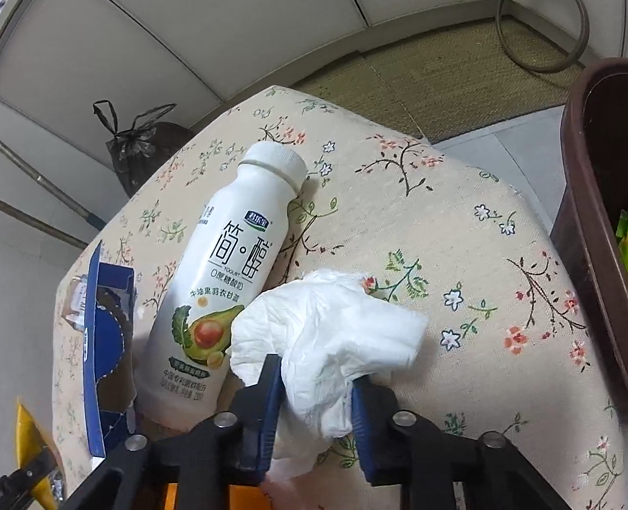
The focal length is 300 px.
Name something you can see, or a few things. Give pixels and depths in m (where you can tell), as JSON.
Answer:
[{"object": "brown trash bin", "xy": [605, 295]}, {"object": "ring", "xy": [542, 23]}, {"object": "white yogurt bottle", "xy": [225, 261], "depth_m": 0.139}, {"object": "mop handle", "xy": [21, 164]}, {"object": "crumpled white tissue", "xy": [328, 325], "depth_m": 0.108}]

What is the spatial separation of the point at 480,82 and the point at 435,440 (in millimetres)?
637

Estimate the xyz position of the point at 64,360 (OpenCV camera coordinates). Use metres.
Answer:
(-0.330, 0.127, 0.275)

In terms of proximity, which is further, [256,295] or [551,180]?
[551,180]

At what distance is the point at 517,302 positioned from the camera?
107 mm

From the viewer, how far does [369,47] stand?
61.3 centimetres

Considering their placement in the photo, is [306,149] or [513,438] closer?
[513,438]

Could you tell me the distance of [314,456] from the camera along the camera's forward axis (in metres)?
0.107

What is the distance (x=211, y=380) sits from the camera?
0.441 ft

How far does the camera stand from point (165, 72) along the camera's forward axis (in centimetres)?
54.7

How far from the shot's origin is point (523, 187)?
364 millimetres

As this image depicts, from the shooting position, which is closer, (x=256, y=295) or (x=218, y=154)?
(x=256, y=295)

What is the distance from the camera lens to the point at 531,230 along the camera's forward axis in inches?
4.58

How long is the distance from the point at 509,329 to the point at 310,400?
8.7cm

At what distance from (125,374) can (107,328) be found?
0.020 meters

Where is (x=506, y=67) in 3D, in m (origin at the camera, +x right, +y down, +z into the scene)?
(0.401, -0.414, 0.446)

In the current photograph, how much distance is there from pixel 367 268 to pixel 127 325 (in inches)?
4.49

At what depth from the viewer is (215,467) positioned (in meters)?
0.055
